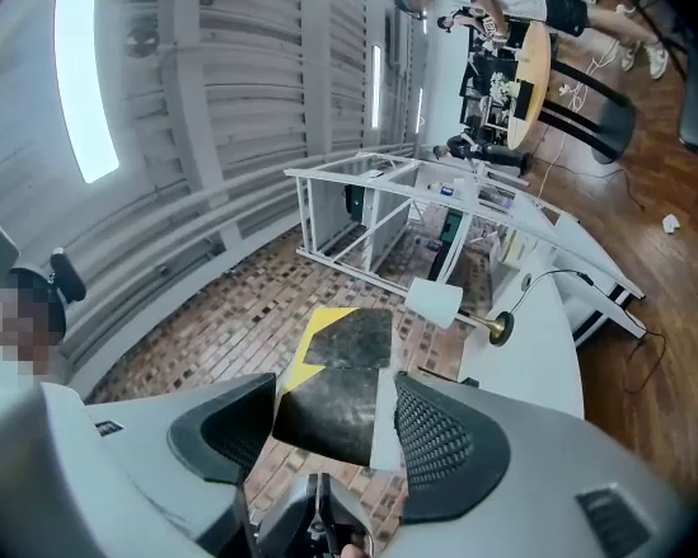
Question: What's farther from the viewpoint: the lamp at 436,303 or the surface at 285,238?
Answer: The surface at 285,238

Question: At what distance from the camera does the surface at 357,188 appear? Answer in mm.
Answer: 1086 mm

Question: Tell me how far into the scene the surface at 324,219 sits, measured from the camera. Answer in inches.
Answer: 59.1 in

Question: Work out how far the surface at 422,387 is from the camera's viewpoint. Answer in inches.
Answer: 3.3 in

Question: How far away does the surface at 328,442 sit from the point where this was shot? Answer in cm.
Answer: 8.0 cm

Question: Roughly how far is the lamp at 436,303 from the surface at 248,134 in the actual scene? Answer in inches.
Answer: 98.6 in

